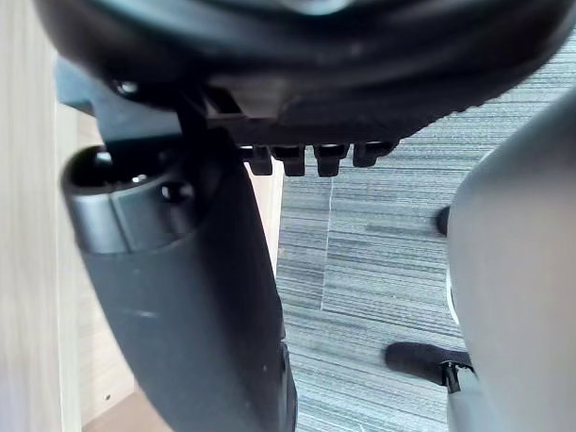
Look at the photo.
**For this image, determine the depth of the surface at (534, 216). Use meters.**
The surface at (534, 216) sits about 0.122 m away.

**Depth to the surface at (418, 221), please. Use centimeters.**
Depth: 55.8 cm.

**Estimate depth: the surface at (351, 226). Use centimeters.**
That's 60.7 cm.

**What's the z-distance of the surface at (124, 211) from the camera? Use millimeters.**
46 mm or so.

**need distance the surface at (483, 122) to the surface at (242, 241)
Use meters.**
0.611 m

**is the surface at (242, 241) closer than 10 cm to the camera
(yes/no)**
Yes.

